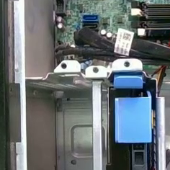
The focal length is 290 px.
The range from the camera to the disk at (x=134, y=119) is 16.1 cm.
The range from the camera to pixel (x=61, y=134) is 32.0 cm.
The range from the camera to pixel (x=7, y=18) is 16.1 cm.
The range from the camera to pixel (x=92, y=57) is 25.9 cm.
The range from the camera to pixel (x=62, y=102) is 32.3 cm.
The range from the camera to pixel (x=71, y=127) is 32.0 cm.
Pixel (x=10, y=50) lies at roughly 16.1 cm from the camera.
The camera sees pixel (x=127, y=71) at a depth of 16.2 cm.
